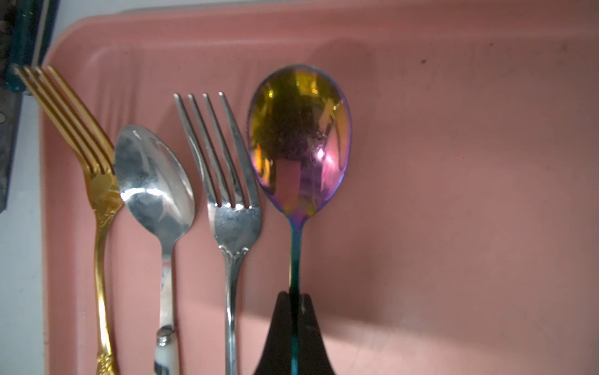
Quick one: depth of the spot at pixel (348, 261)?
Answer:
Close to 4 inches.
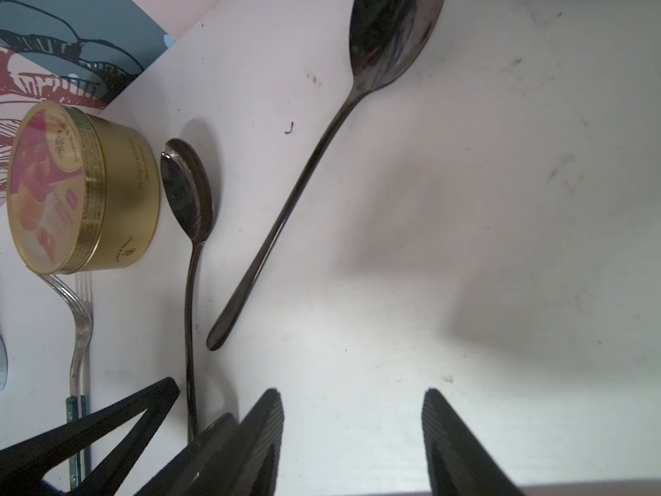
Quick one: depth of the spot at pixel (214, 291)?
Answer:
Close to 7 inches.
